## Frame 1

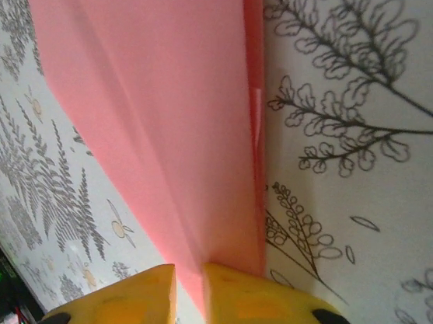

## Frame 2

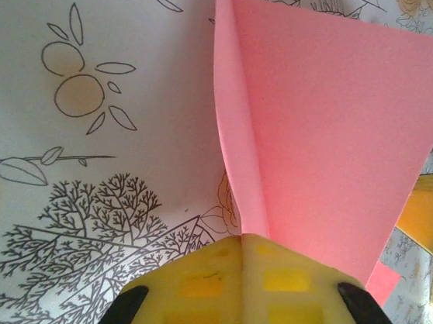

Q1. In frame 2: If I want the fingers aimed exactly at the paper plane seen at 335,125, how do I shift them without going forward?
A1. right: 1.4 inches, up: 1.1 inches

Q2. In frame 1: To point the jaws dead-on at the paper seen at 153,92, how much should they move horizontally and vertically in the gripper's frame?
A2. left: 0.4 inches, up: 2.1 inches

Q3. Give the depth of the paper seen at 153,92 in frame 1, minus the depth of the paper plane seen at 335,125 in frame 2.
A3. -1.2 inches

